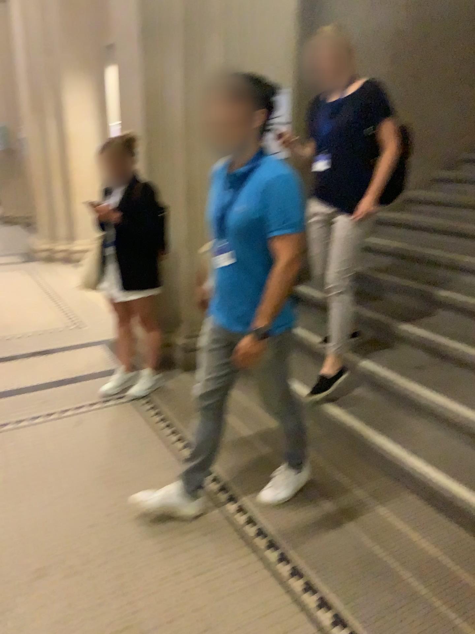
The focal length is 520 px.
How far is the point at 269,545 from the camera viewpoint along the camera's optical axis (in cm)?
200

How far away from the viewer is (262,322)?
1906mm

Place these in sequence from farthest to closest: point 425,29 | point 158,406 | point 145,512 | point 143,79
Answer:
point 425,29, point 143,79, point 158,406, point 145,512

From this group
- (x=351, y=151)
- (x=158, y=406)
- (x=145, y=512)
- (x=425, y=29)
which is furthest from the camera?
(x=425, y=29)

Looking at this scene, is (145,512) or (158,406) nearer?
(145,512)

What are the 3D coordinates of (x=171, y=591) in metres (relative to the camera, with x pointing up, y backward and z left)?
(-0.96, -1.79, 0.22)

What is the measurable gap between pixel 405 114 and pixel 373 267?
5.04 feet

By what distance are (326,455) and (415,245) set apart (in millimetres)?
1935

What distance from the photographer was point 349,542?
2031 millimetres

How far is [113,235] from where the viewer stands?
292cm

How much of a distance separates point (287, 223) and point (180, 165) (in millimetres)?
1603

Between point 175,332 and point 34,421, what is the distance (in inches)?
38.4

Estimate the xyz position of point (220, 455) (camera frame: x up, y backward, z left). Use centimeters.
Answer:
(-70, -252, 8)

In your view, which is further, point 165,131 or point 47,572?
point 165,131

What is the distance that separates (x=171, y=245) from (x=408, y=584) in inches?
88.7

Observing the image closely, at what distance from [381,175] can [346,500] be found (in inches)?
63.1

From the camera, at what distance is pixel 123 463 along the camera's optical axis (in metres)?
2.53

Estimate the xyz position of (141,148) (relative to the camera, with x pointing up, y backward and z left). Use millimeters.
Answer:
(1072, -3488, 635)

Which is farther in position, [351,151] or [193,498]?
[351,151]

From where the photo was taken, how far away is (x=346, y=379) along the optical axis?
9.51ft

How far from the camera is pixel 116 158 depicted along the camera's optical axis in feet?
9.34

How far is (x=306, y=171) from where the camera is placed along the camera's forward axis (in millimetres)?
2721

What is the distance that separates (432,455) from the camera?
238 centimetres
